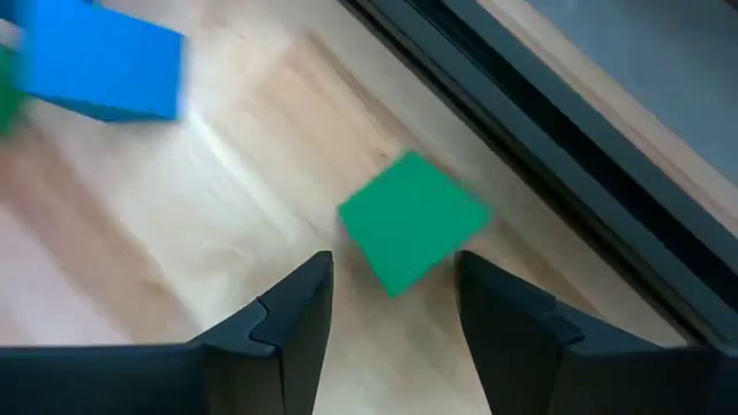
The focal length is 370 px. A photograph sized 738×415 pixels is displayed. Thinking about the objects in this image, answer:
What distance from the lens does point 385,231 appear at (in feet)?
0.339

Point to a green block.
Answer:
(411, 225)

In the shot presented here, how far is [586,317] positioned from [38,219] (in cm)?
16.8

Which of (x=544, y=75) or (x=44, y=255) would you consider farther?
(x=44, y=255)

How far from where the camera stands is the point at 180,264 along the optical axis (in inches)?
4.84

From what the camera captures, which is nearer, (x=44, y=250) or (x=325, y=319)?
(x=325, y=319)

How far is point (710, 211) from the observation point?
0.103 m

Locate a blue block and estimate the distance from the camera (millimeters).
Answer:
(103, 63), 111 millimeters

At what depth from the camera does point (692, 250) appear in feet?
0.305

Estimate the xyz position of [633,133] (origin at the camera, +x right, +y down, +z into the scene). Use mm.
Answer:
(77, -22, 107)

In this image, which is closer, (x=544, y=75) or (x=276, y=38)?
(x=544, y=75)

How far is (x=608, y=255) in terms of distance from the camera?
0.352 feet

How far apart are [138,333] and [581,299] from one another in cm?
14.0

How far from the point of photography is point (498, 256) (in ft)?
0.369

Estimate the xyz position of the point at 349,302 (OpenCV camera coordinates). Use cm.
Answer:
(-0.6, 2.9, 11.6)

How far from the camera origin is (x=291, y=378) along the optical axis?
0.064 m

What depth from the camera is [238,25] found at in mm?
128

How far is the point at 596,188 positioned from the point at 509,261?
0.031m

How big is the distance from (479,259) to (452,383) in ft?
0.136
